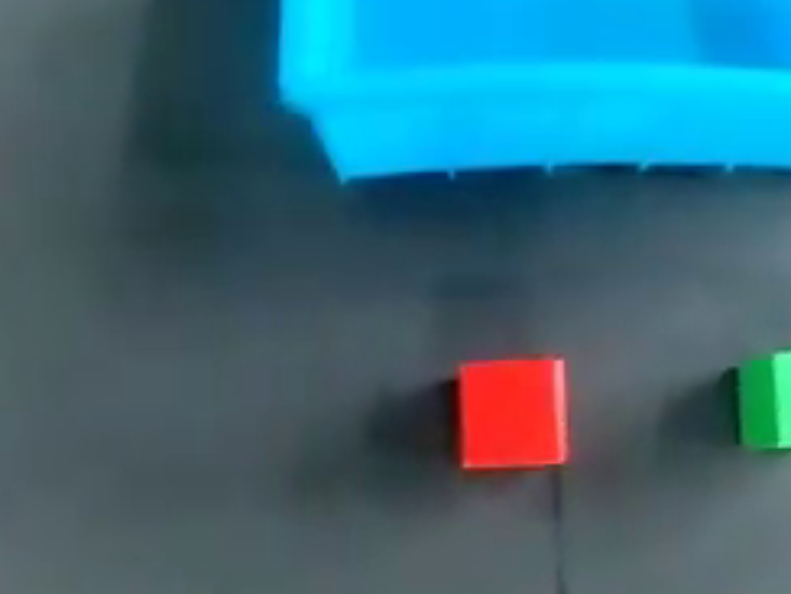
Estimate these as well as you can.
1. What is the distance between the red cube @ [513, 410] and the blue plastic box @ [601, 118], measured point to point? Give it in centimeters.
About 9.1 cm, straight-line.
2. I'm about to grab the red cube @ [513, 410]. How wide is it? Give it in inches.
Somewhere near 1.2 in.
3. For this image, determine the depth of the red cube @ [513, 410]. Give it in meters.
Estimated at 0.195 m.
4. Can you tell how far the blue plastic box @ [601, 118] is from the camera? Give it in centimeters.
Estimated at 19.1 cm.
